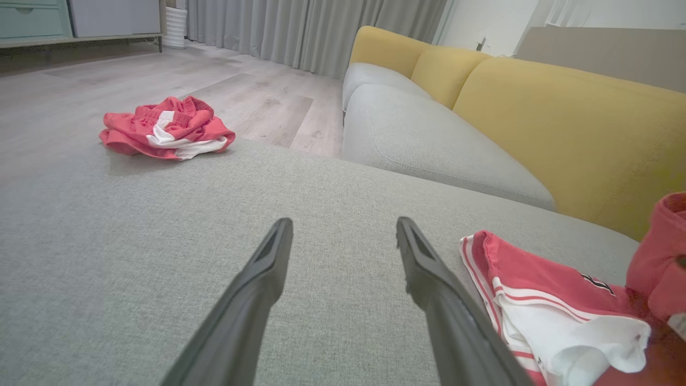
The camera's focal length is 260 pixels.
Operator: What's the z-distance of the surface at column 70, row 89 from the camera? Answer in a sentence.
Robot: Its depth is about 125.9 centimetres.
Operator: What's the z-distance of the surface at column 425, row 121 from the camera? Answer in a sentence.
Robot: Its depth is about 90.1 centimetres.
Operator: What's the z-distance of the surface at column 190, row 115 from the camera? Answer in a sentence.
Robot: Its depth is about 36.7 centimetres.
